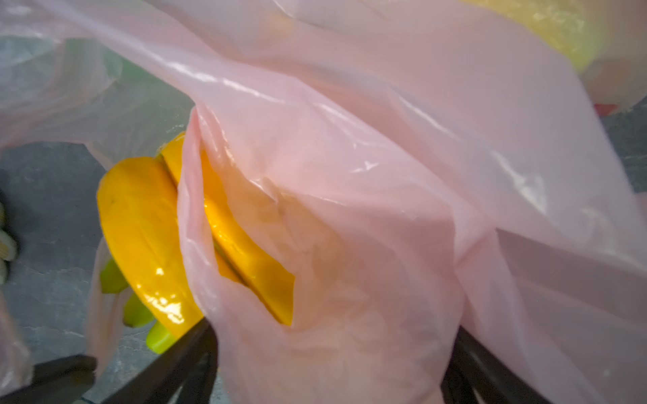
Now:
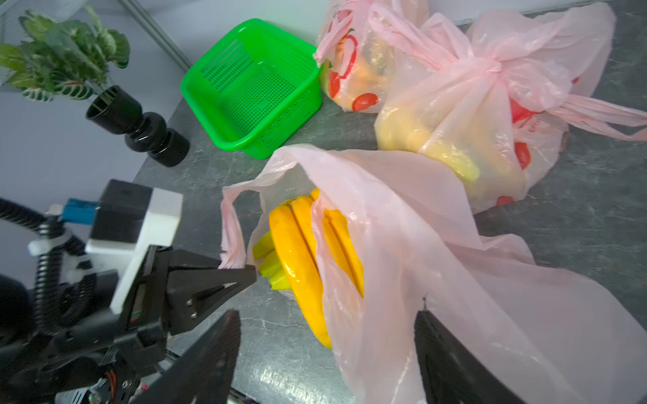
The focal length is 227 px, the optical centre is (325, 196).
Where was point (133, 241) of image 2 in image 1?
moved
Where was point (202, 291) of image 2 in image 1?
moved
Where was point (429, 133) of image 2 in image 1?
out of view
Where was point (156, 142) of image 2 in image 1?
out of view
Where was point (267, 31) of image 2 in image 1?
out of view
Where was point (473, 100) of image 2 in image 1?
out of view
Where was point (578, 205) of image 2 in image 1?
out of view
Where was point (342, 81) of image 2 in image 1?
out of view
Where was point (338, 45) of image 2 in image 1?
out of view
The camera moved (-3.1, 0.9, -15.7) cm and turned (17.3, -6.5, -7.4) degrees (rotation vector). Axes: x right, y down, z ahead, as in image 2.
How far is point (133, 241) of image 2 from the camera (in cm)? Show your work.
In image 1: it moved, so can't triangulate
Estimated depth ~ 16.0 cm
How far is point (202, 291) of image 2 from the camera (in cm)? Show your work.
In image 1: it moved, so can't triangulate
Estimated depth ~ 20.8 cm
